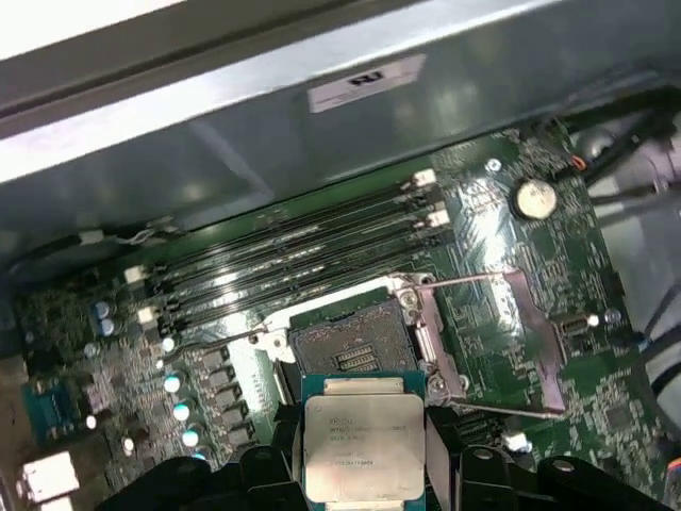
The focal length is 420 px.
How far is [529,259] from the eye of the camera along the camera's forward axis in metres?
0.222

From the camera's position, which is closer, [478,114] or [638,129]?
[478,114]

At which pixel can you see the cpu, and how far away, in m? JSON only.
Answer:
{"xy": [364, 441], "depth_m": 0.152}

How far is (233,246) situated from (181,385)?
78 mm

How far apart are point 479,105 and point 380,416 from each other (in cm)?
12.7

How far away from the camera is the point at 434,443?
13.3 centimetres

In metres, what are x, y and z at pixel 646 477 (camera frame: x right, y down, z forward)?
(0.164, 0.115, 0.222)

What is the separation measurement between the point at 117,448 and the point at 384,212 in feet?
0.617

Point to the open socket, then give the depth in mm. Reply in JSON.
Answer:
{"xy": [356, 343], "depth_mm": 218}

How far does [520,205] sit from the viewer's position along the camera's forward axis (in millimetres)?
216

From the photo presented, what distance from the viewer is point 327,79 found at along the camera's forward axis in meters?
0.099

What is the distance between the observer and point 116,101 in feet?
0.228

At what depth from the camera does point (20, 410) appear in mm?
204

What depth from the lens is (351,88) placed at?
0.358 ft

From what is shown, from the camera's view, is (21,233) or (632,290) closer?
(21,233)

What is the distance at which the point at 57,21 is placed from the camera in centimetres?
6.9

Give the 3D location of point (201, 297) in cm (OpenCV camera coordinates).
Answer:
(-7.1, 1.9, 21.9)

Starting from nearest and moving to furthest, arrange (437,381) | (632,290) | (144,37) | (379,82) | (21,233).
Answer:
(144,37)
(379,82)
(21,233)
(437,381)
(632,290)

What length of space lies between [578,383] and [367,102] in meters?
0.191
